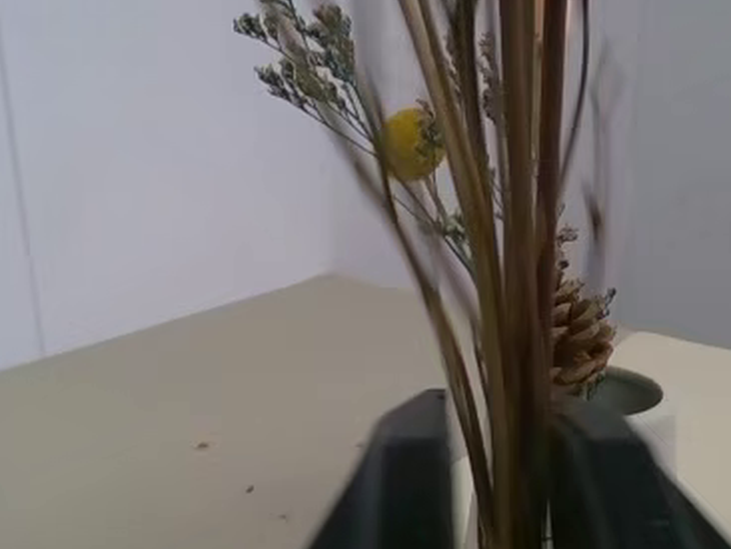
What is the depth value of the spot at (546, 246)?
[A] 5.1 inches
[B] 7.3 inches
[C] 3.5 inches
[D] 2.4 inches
C
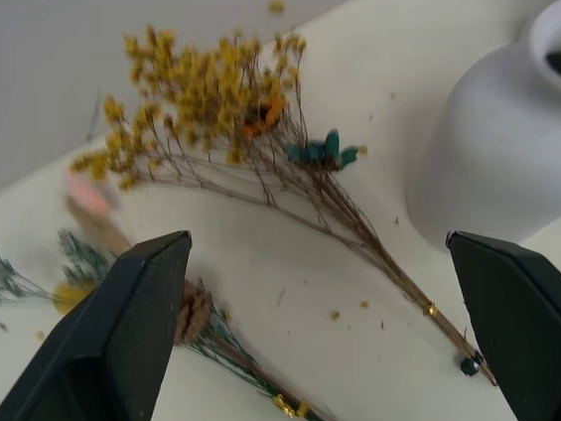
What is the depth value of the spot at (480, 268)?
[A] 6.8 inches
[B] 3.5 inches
B
